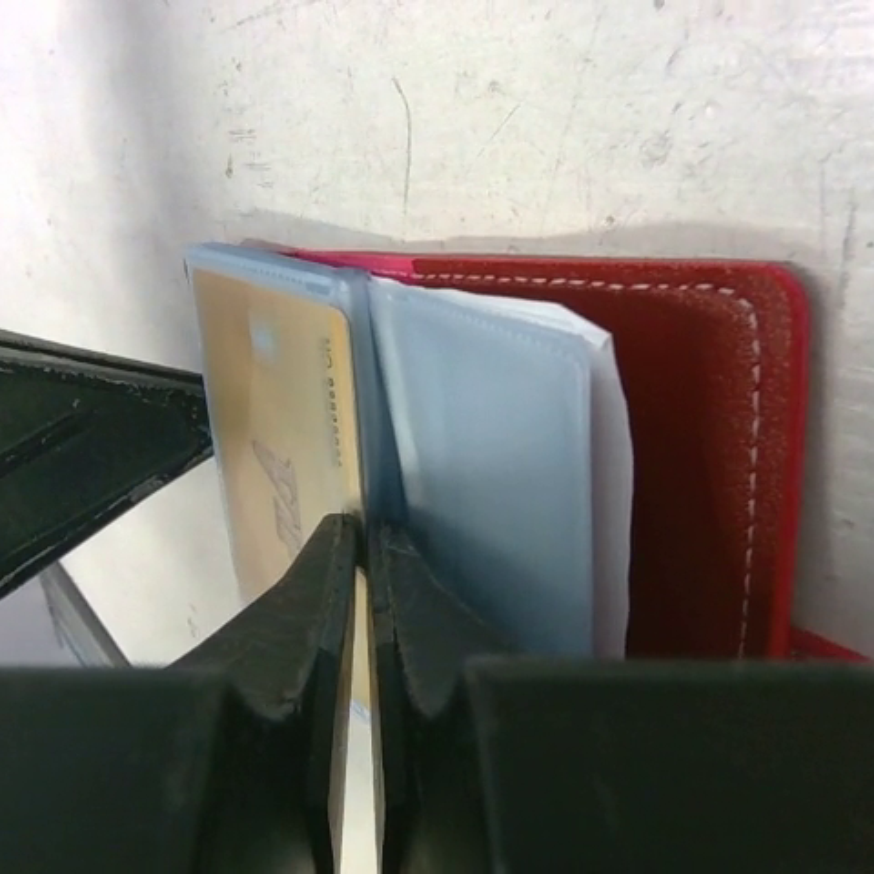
> In which direction and by how much should the end effector translate sideways to align with the gold credit card? (Unit: cm)
1.7 left
> Does the TCP fall short of the gold credit card after 1.8 centimeters along its heading? Return a boolean.
True
